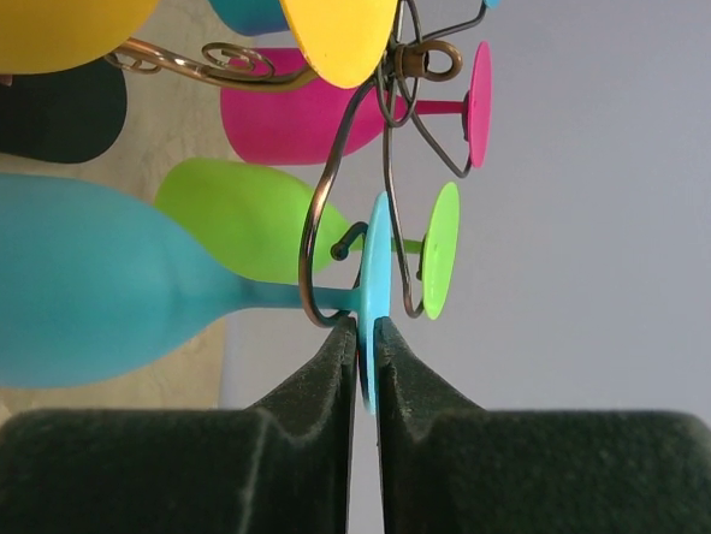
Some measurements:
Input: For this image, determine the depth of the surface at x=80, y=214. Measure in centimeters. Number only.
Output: 16.1
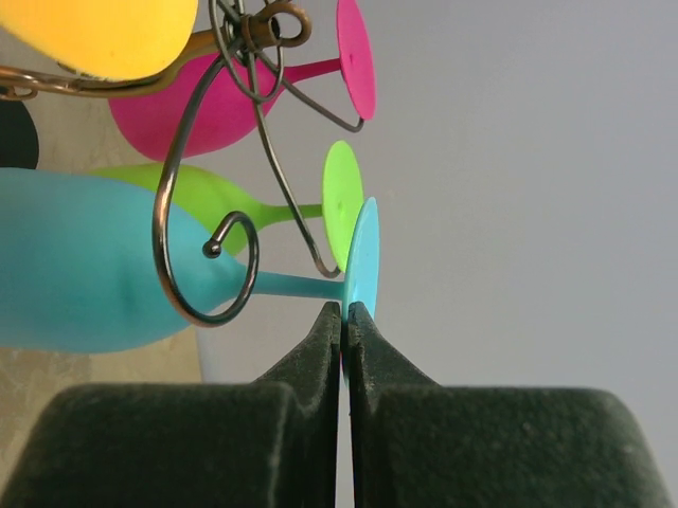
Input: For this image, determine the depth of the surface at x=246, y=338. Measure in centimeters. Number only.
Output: 61.7
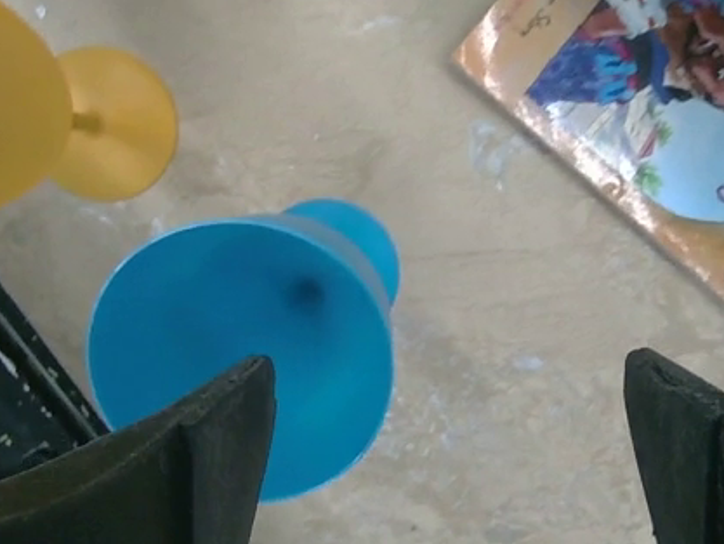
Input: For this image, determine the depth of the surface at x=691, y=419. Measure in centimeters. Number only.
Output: 9.9
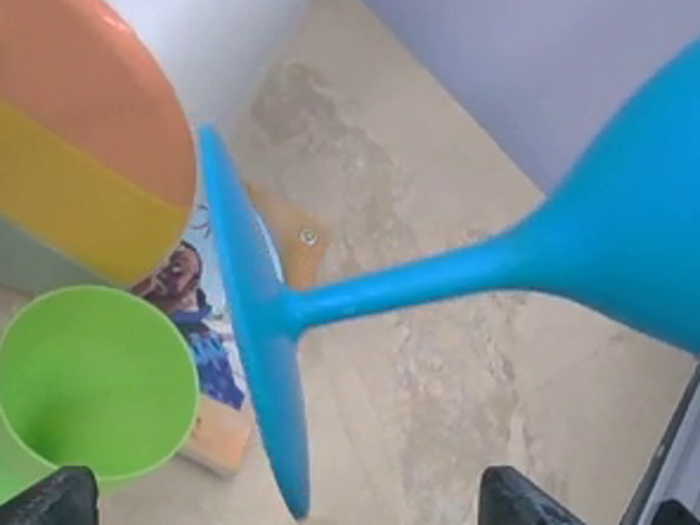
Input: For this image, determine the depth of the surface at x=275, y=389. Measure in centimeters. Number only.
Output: 14.7
